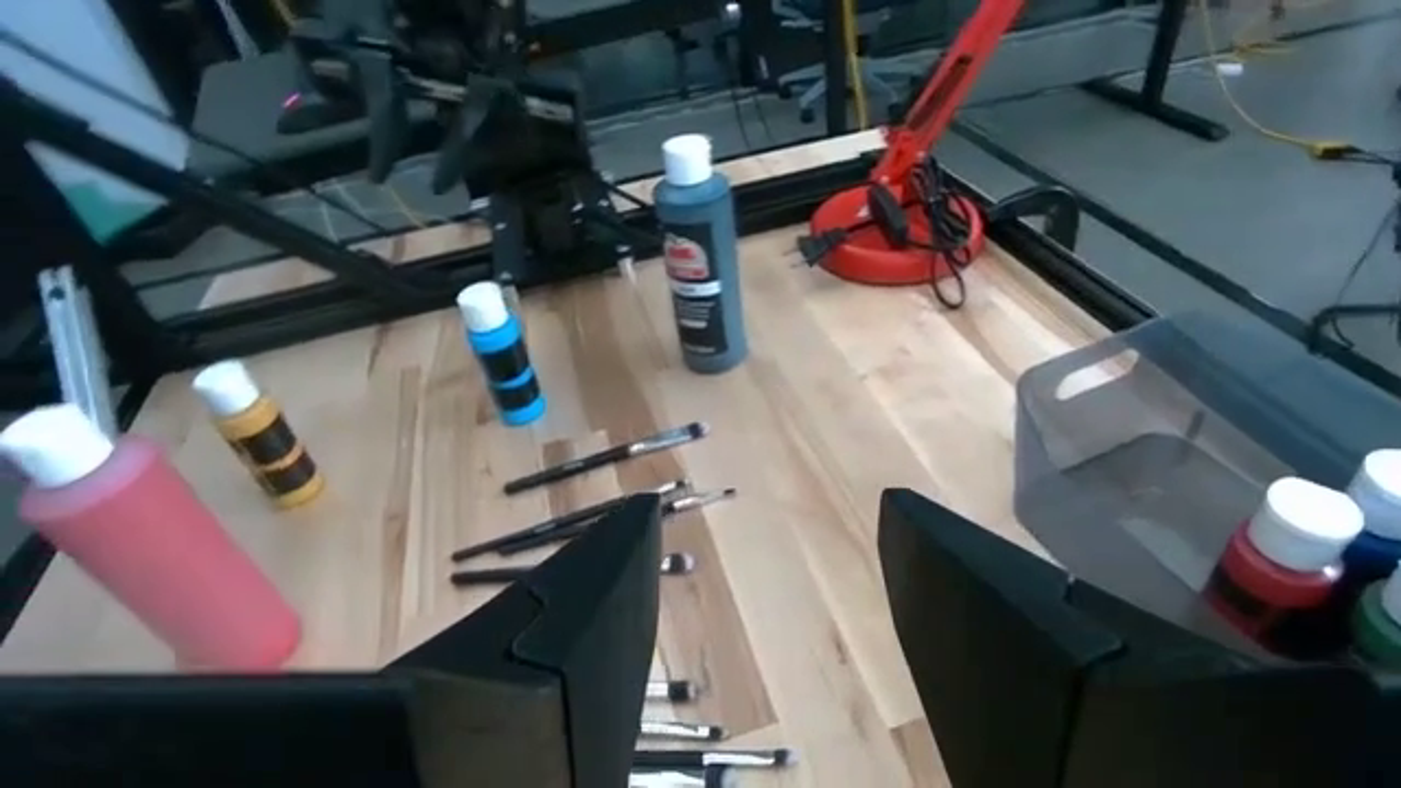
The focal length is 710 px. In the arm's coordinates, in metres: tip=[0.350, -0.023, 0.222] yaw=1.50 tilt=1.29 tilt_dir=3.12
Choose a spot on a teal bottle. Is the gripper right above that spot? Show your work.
Teal bottle: pixel (701, 252)
Where the gripper would land: below the picture
Gap right in the picture ≈ -0.039 m
Gap up in the picture ≈ 0.344 m
Picture right, in the arm's axes = (cos(yaw), sin(yaw)) = (cos(1.50), sin(1.50)) = (0.071, 0.997)
Picture up, in the arm's axes = (-sin(yaw), cos(yaw)) = (-0.997, 0.071)
Move = gap right × picture right + gap up × picture up = -0.039 × (0.071, 0.997) + 0.344 × (-0.997, 0.071) = (-0.346, -0.014) m
New position = tip + move = (0.350, -0.023) + (-0.346, -0.014) = (0.004, -0.037) m
Length of the move = √((-0.346)² + (-0.014)²) = 0.346 m
Lined up (within 0.02 m)? 0.346 ≥ 0.02, so no
